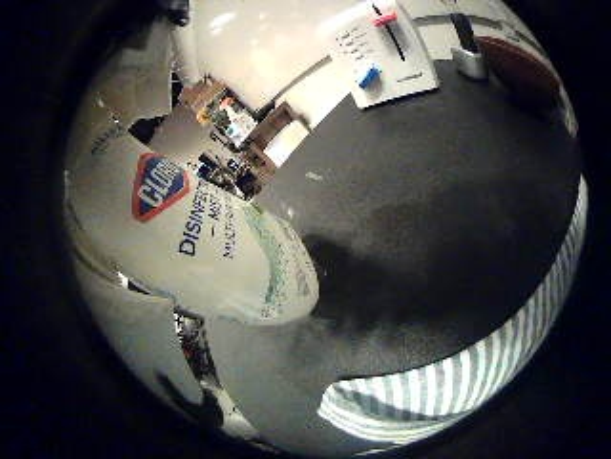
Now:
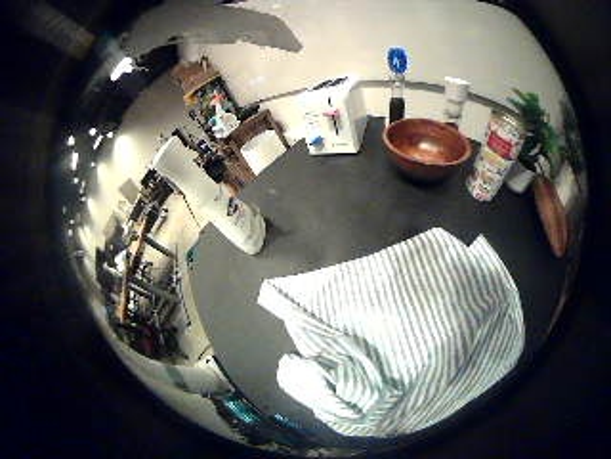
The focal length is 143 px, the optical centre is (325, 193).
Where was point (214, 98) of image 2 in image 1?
[223, 101]
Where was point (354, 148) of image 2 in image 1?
[432, 80]
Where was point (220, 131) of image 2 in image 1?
[238, 136]
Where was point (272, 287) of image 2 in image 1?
[355, 399]
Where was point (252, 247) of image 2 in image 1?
[287, 306]
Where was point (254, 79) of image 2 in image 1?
[262, 71]
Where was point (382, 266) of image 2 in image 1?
out of view
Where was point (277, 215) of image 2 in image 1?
[333, 214]
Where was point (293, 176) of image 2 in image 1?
[343, 143]
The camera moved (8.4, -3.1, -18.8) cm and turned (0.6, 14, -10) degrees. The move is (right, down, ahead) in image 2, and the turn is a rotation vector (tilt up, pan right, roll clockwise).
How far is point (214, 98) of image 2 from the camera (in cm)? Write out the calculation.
Same point in image 1: (223, 101)
Lens distortion: too large to triangulate
Depth ≈ 74.8 cm
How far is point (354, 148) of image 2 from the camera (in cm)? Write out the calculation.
Same point in image 1: (432, 80)
Lens distortion: too large to triangulate
Depth ≈ 39.0 cm
